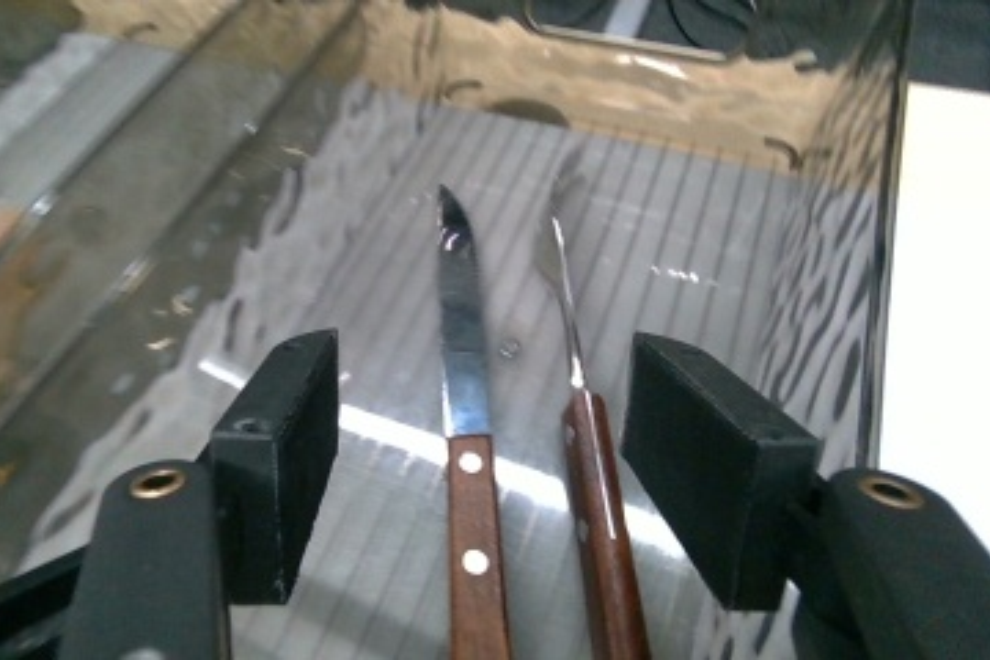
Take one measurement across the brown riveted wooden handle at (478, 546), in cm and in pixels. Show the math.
Physical size: about 1.3 cm
Opposite edges: (448, 548), (498, 546)
Apparent size = sqrt((498 - 448)^2 + (548 - 546)^2) = 50 px
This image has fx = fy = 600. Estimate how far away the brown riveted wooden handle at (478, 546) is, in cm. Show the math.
Depth = focal length * physical size / apparent size = 600 * 1.3 / 50 = 15.6 cm
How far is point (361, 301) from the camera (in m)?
0.218
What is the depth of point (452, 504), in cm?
16.6
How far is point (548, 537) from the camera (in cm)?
17.1
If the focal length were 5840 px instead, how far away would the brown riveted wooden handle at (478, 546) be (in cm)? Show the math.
Depth = focal length * physical size / apparent size = 5840 * 1.3 / 50 = 151.8 cm
